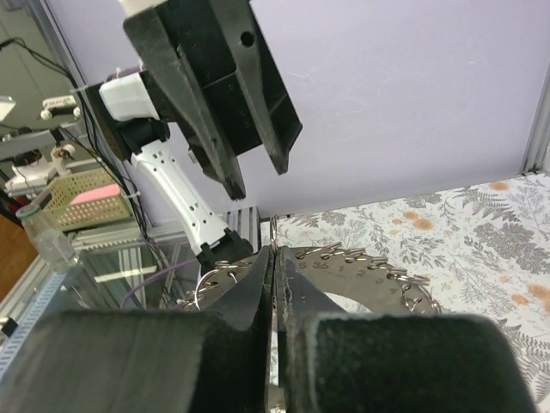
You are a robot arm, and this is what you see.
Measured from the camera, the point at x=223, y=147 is 17 cm away.
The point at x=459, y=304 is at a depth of 55 cm.
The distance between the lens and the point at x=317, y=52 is 69 cm.
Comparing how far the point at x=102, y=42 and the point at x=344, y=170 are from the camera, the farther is the point at x=344, y=170.
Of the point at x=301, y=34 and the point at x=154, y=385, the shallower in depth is the point at x=154, y=385.
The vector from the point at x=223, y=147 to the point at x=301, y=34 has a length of 60 cm.
